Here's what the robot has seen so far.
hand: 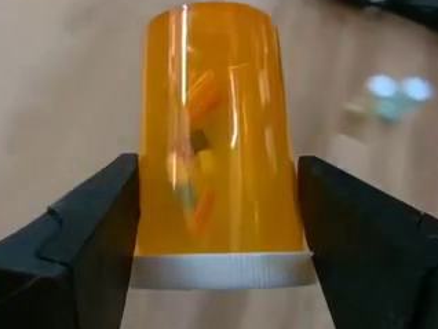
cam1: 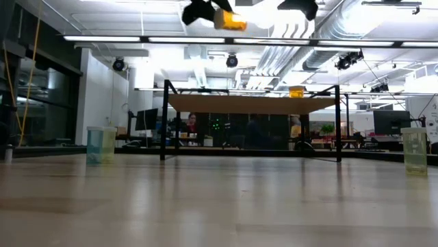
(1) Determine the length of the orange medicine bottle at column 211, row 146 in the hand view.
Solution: 2.6 inches.
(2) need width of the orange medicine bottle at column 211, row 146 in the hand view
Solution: 1.4 inches.
